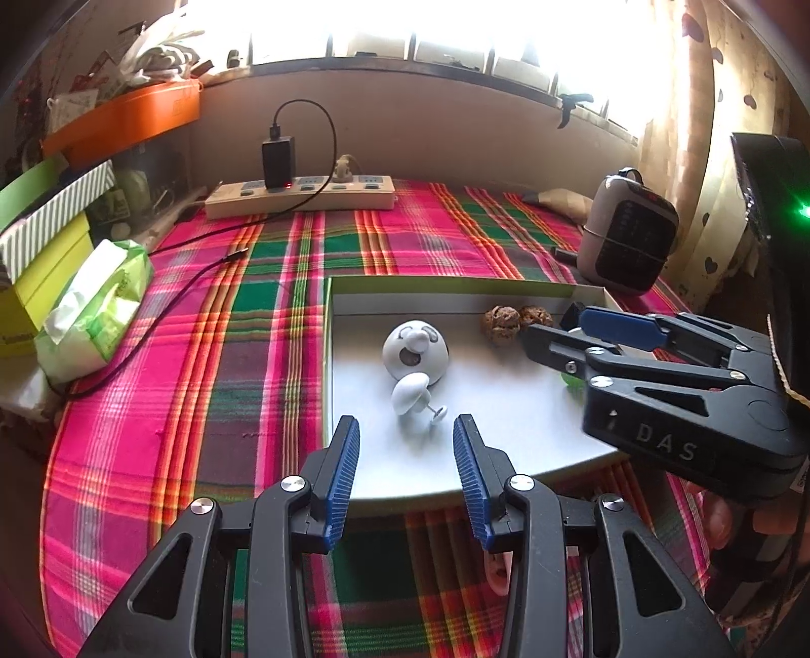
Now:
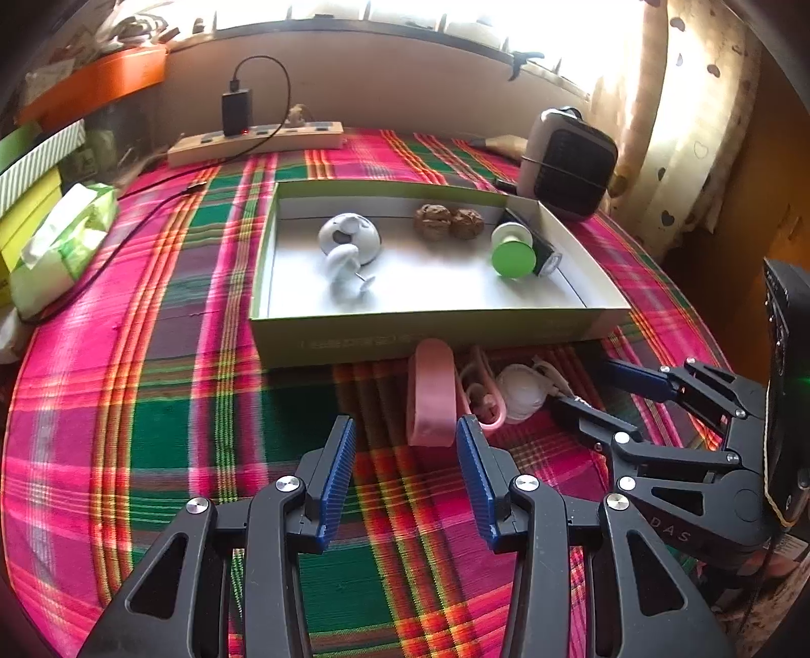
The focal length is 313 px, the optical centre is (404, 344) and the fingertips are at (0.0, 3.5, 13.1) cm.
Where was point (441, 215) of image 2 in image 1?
[512, 322]
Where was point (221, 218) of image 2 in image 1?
[268, 303]
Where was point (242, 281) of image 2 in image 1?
[297, 397]
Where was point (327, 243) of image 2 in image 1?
[393, 363]
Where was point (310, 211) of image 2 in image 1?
[367, 307]
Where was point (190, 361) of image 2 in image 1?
[248, 492]
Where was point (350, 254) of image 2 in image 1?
[423, 389]
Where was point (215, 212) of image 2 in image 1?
[261, 293]
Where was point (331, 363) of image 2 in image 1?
[403, 512]
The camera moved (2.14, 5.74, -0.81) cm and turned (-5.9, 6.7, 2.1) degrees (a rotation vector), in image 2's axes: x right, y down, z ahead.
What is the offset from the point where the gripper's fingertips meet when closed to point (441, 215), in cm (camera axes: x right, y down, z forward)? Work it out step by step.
In image 1: (512, 322)
Lens distortion: too large to triangulate
Estimated depth ≈ 22.0 cm
Right of the camera ≈ 2.8 cm
Down from the camera ≈ -9.7 cm
Offset = (right, down, depth) - fingertips = (2.8, -9.7, 22.0) - (0.0, 3.5, 13.1) = (2.8, -13.2, 8.9) cm
Between the fingers? no
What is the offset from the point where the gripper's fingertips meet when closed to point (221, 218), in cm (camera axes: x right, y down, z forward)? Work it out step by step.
In image 1: (268, 303)
Lens distortion: too large to triangulate
Estimated depth ≈ 21.9 cm
Right of the camera ≈ -15.7 cm
Down from the camera ≈ -10.8 cm
Offset = (right, down, depth) - fingertips = (-15.7, -10.8, 21.9) - (0.0, 3.5, 13.1) = (-15.7, -14.3, 8.8) cm
Between the fingers? no
